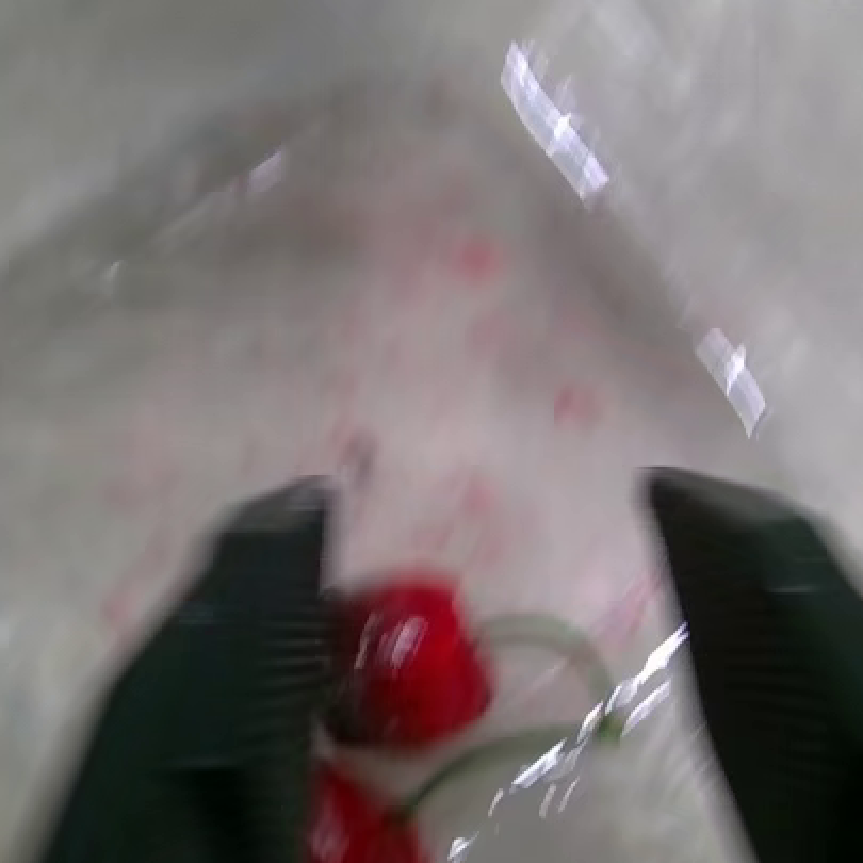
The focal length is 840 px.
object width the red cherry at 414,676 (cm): 2.3
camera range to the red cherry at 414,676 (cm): 12.7
